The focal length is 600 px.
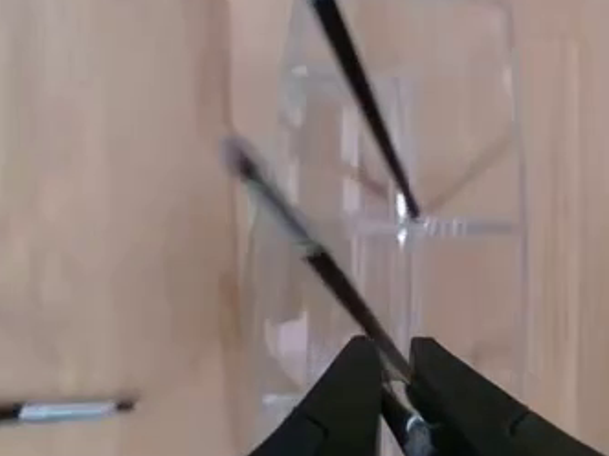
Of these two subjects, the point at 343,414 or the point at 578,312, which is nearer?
the point at 343,414

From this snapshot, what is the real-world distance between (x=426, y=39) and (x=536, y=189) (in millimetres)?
74

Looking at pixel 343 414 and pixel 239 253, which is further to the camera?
pixel 239 253

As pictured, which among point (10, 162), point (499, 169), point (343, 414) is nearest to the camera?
point (343, 414)

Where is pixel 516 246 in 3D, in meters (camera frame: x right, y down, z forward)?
(0.086, 0.007, 0.235)

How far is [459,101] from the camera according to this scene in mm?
228

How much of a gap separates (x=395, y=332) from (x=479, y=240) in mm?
50

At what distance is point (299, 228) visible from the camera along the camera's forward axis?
220mm

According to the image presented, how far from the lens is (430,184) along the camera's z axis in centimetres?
22.7

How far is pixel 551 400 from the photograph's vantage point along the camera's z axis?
0.787 ft

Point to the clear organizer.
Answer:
(485, 132)

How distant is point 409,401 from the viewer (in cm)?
9.3

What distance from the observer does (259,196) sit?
217mm

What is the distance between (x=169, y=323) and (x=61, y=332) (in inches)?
1.43

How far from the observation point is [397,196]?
22.5 centimetres

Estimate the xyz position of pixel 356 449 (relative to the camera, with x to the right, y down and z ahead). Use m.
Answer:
(0.006, 0.025, 0.064)

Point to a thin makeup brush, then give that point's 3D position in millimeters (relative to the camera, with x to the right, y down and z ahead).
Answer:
(338, 281), at (13, 20, 221)

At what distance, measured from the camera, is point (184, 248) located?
21.4 cm

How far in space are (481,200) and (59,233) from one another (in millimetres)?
155
